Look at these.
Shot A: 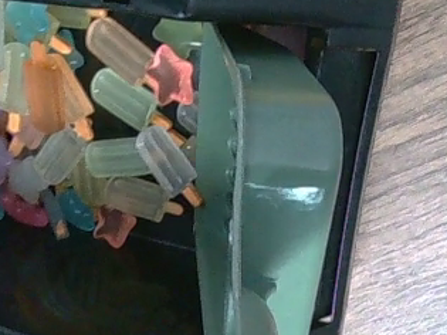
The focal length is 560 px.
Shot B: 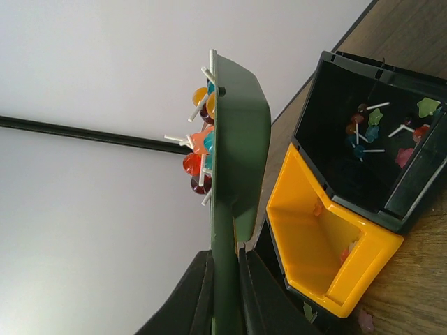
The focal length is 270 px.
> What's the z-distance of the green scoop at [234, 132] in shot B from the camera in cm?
10.9 centimetres
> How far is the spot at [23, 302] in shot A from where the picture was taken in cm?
19.6 centimetres
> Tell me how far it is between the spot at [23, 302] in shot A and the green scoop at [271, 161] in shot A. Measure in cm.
12.7 centimetres
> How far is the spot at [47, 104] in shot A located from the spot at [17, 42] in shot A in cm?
2.5 centimetres
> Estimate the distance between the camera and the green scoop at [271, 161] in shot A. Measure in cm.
11.1 centimetres
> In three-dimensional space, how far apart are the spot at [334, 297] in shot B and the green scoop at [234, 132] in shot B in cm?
26.0 centimetres
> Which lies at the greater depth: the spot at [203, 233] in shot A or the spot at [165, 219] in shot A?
the spot at [165, 219] in shot A
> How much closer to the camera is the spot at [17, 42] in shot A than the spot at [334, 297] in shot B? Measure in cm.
6.7 centimetres
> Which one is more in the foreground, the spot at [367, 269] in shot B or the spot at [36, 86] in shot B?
the spot at [367, 269] in shot B
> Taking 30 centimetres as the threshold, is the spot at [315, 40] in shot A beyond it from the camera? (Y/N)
N
